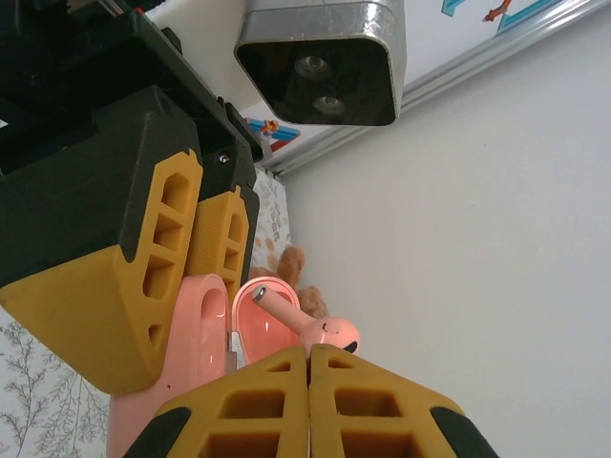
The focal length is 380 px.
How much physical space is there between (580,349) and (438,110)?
51.5 cm

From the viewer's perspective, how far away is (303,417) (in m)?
0.061

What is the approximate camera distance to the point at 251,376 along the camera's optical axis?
0.075 metres

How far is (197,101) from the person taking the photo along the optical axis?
116 millimetres

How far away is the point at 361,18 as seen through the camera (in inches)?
3.39

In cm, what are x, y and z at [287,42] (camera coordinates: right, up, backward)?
(-0.5, 4.5, -9.0)

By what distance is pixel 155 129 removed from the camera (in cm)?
9.5

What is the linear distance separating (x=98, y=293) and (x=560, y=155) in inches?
28.88

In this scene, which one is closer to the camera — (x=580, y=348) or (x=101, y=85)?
(x=101, y=85)

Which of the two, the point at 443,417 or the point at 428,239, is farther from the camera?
the point at 428,239

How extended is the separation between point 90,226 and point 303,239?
2.628 ft

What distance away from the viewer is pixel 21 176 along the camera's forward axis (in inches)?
3.83

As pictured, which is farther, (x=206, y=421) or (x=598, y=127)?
(x=598, y=127)

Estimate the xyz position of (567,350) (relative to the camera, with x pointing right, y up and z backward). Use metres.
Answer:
(0.373, -0.175, -0.532)

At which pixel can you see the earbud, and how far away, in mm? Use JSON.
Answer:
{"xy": [322, 331], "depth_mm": 100}

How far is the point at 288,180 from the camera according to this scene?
97.7 centimetres

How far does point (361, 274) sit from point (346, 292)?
49 millimetres

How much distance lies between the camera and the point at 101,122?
101 mm

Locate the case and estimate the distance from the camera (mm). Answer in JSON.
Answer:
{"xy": [203, 321], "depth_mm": 112}
